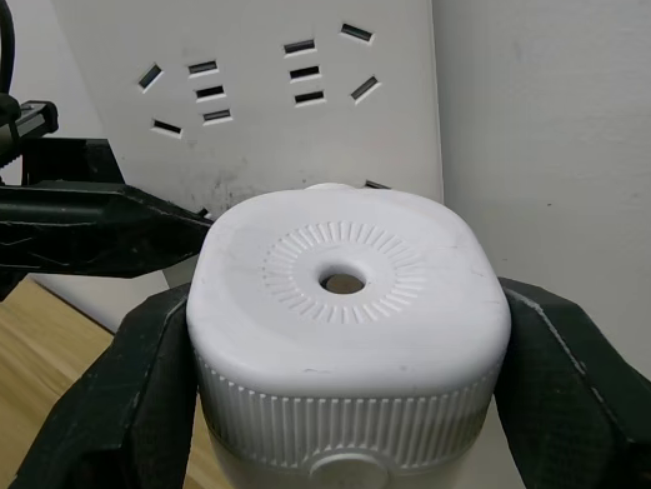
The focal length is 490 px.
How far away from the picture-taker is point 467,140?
0.512ft

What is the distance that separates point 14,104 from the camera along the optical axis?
0.156 metres

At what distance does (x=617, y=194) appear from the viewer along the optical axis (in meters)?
0.144

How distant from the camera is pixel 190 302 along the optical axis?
0.272 ft

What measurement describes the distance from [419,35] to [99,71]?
0.079 meters

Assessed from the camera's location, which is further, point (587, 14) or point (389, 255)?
point (587, 14)

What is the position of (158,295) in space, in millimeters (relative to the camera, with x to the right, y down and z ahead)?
(-31, 10, 89)

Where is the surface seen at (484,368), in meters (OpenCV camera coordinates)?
(0.024, 0.019, 0.074)

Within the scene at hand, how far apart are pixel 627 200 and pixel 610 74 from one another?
0.121 feet

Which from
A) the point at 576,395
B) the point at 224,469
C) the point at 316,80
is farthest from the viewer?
the point at 316,80

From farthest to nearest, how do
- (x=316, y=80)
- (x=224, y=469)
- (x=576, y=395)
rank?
(x=316, y=80), (x=224, y=469), (x=576, y=395)

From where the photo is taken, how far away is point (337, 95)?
12.3 cm

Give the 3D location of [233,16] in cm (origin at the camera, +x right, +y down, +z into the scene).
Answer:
(-2.1, -5.2, 11.1)

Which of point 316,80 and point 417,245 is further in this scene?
point 316,80

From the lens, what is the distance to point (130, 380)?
6.4 centimetres

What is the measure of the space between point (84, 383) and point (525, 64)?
134mm

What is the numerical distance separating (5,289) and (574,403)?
0.472 feet

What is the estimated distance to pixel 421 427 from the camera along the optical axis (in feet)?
0.243

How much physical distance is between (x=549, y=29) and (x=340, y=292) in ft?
0.305

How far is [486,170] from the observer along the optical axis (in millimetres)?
159

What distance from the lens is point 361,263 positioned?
0.303 ft

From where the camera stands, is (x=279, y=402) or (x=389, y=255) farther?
(x=389, y=255)
